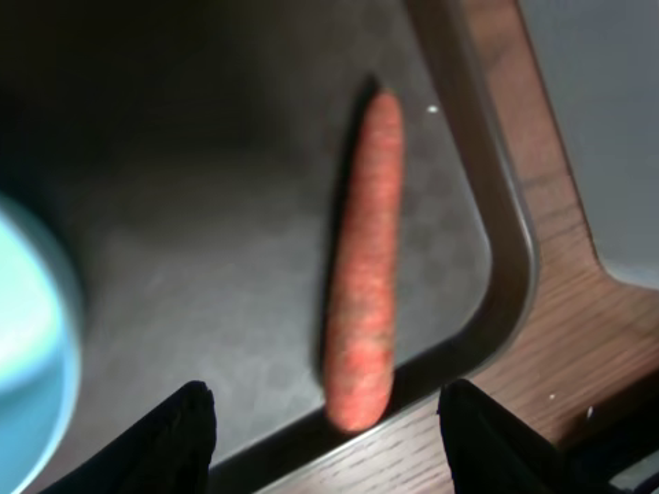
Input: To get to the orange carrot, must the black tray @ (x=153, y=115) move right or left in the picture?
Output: right
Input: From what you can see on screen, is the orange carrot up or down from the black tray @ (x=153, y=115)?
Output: down
